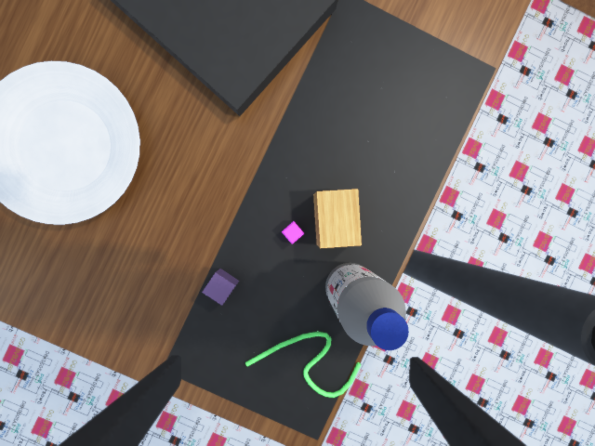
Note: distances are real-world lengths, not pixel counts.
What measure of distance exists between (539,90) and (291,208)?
1358 mm

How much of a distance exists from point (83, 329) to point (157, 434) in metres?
1.081

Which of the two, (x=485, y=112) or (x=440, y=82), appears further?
(x=485, y=112)

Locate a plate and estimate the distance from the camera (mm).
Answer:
(64, 142), 372 mm

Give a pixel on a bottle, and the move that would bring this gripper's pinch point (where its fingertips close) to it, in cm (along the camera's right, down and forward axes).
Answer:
[367,307], offset (6.1, 1.2, 13.5)

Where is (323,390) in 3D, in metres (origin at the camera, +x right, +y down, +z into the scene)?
(0.034, 0.216, 0.391)

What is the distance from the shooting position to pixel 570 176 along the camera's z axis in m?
1.208

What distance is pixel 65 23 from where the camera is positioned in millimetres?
373

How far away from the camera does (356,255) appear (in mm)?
389

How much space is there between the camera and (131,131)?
0.364 meters

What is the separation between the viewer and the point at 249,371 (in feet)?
1.269

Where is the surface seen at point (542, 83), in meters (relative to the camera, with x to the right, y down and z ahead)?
(0.967, -0.553, 1.197)

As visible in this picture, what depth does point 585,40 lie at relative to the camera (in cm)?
119.9

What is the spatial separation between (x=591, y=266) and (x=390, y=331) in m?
1.484

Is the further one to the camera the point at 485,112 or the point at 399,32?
the point at 485,112

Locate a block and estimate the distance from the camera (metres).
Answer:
[337,218], 0.343 metres

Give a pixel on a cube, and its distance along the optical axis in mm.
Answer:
(293, 232), 366 mm

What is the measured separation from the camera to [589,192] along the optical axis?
1212 millimetres

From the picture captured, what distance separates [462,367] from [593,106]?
1.163 metres

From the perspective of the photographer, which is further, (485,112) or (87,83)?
(485,112)

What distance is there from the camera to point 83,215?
0.363m
